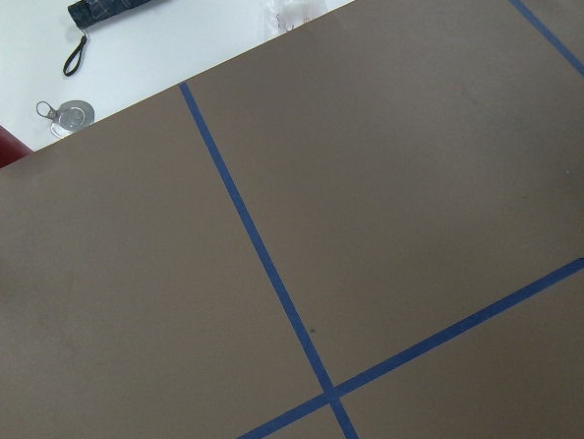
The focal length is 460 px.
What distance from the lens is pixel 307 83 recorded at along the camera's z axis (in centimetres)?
54.2

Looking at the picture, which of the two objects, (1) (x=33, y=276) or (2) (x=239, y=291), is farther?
(1) (x=33, y=276)

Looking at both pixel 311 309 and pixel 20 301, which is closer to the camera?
pixel 311 309

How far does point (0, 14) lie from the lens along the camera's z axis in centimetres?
80.0

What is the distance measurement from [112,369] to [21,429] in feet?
0.337

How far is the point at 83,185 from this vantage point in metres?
0.531

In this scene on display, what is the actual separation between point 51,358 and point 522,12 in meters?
0.649

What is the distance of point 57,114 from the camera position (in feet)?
2.306

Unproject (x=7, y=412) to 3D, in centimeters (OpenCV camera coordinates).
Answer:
(-28.0, 19.0, 44.6)

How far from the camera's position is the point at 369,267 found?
1.483ft

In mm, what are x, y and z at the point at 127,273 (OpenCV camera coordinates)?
(-174, 57, 483)

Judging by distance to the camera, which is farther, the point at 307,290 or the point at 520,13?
the point at 520,13

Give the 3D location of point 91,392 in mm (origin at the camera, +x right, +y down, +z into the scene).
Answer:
(-195, 168, 443)

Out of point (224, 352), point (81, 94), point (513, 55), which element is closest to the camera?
point (224, 352)

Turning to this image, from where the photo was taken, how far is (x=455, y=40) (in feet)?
1.763

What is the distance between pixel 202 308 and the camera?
1.505 feet

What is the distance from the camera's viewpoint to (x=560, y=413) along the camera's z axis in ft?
1.259

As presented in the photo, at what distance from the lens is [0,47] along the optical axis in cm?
77.1

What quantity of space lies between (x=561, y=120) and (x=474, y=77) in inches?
4.07

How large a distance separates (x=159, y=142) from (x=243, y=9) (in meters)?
0.320

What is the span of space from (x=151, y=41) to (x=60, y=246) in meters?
0.387

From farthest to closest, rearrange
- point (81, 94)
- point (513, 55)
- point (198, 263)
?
point (81, 94)
point (513, 55)
point (198, 263)

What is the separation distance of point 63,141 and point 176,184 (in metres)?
0.164
